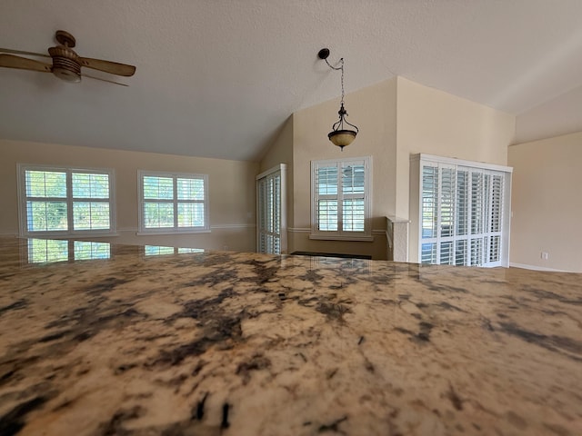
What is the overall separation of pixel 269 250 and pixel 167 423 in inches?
180

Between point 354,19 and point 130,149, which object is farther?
point 130,149

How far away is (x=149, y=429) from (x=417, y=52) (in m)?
3.87

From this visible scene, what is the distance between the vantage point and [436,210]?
3.62 meters

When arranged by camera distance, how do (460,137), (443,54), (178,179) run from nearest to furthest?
(443,54) → (460,137) → (178,179)

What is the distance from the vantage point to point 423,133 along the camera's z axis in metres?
3.61

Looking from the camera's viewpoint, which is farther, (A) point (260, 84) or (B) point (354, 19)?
(A) point (260, 84)

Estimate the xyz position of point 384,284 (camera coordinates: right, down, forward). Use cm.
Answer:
(25, 18, 68)

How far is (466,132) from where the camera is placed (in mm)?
4094

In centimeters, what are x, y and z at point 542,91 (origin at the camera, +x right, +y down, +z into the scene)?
(408, -206, 412)

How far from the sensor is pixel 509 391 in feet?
0.95

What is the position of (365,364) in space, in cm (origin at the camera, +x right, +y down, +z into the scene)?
(10, 19, 34)

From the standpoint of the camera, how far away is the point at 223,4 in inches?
91.3

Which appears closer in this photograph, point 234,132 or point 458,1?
point 458,1

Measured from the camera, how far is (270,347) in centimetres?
38

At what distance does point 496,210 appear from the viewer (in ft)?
14.4

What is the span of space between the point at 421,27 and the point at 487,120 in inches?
104

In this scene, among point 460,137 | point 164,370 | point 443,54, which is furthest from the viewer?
point 460,137

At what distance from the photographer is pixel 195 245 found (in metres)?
5.12

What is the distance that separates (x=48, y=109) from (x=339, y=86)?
391 centimetres

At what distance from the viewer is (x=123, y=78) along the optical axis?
9.87ft

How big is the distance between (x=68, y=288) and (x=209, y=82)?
3.20 meters

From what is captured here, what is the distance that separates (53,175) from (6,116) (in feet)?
3.31
